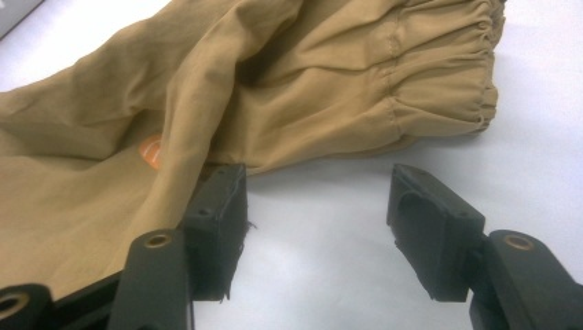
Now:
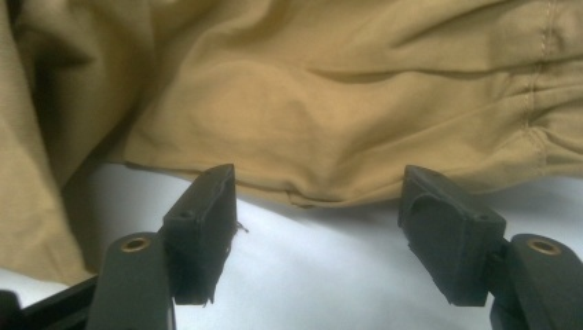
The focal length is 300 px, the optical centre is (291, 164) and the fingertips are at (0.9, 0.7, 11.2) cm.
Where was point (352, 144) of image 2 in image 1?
[269, 121]
